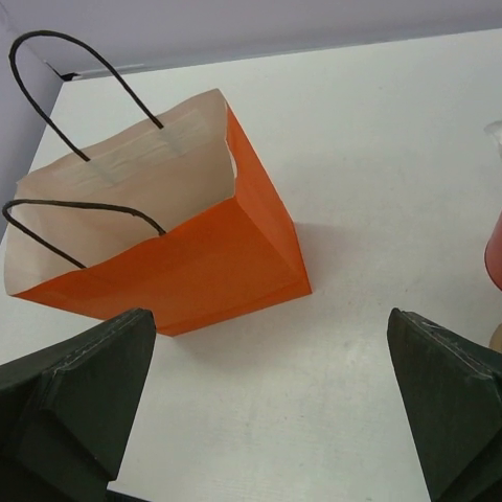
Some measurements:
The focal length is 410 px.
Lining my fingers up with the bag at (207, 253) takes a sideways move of five centimetres to the left.
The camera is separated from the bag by thirty-six centimetres.
